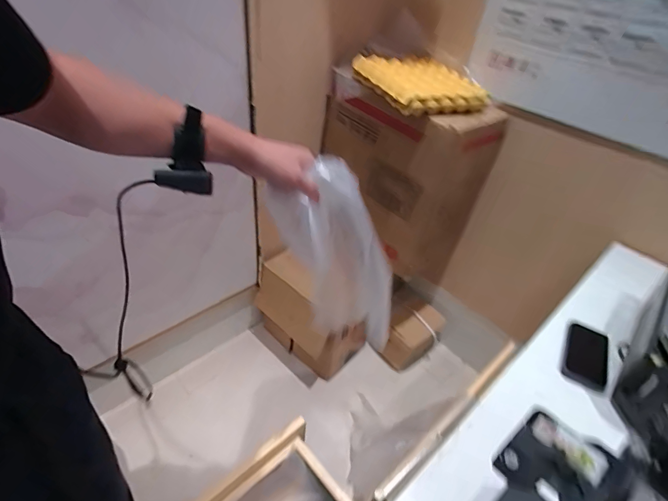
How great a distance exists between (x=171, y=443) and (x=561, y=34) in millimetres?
1660

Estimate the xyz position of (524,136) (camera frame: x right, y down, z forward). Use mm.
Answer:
(517, -307, 1049)

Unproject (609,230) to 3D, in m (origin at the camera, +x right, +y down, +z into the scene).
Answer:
(0.817, -0.059, 1.149)

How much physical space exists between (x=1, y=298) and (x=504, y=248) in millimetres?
1368

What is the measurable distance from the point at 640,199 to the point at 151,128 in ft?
3.866

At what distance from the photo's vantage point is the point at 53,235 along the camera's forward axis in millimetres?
914

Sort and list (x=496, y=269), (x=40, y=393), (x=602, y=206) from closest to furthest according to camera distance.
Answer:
(x=40, y=393), (x=602, y=206), (x=496, y=269)

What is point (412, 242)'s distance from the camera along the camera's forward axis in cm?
149.3

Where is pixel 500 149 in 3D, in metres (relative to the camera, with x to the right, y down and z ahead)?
(0.471, -0.285, 1.095)

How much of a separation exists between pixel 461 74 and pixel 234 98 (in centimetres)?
65.7

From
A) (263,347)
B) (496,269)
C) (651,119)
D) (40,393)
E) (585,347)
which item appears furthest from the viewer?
(263,347)

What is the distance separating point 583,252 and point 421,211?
52.2 cm

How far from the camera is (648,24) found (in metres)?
0.868

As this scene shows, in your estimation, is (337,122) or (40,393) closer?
(40,393)

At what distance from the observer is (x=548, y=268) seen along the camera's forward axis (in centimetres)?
134.5

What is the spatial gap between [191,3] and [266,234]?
70.6 centimetres

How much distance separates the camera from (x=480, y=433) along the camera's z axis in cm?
60.7

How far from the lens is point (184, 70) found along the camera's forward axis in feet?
3.377

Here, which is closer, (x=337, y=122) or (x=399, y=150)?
(x=399, y=150)

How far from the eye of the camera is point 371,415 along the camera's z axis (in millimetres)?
1296

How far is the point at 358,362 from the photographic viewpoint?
1.656 m

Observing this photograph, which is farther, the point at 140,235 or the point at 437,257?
the point at 437,257

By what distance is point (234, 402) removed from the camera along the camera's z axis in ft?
4.696
